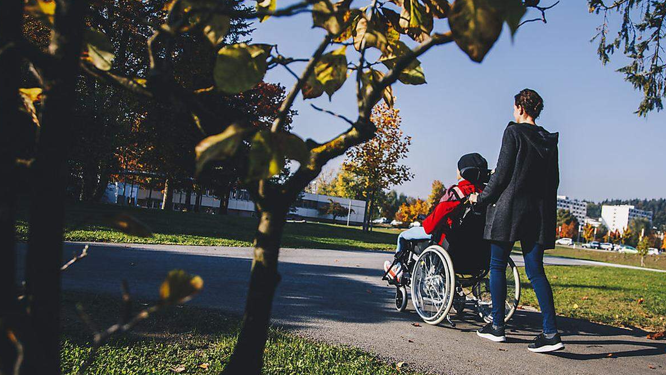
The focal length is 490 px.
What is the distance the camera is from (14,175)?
33.2 inches

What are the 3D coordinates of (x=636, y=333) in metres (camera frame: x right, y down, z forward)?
(3.42, 1.64, 5.50)

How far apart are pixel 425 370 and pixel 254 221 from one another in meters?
24.8

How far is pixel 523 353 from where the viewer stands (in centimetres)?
404

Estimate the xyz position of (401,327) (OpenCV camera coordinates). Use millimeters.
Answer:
(649, 1327, 4621)

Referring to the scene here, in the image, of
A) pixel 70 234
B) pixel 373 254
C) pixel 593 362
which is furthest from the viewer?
pixel 373 254

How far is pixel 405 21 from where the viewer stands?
127 cm

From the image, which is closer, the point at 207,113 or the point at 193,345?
the point at 207,113

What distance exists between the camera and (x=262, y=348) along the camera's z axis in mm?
1095

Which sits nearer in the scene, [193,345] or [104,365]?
[104,365]

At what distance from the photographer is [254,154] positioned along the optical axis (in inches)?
33.0

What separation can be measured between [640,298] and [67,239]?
10.7m

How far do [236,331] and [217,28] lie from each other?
123 inches

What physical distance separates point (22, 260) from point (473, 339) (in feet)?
18.4

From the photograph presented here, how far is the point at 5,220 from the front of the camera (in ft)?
2.74

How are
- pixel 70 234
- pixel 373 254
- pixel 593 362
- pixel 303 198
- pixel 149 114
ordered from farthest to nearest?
pixel 303 198
pixel 149 114
pixel 373 254
pixel 70 234
pixel 593 362

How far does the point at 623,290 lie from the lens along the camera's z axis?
33.4ft

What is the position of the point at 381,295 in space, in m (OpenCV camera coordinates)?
(0.66, 1.46, 6.60)

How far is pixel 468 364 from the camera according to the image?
11.8ft

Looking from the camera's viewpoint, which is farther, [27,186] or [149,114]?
[149,114]

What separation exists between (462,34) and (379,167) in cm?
2966

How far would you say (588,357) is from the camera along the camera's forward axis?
4.13m

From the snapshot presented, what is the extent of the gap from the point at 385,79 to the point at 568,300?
7.68m
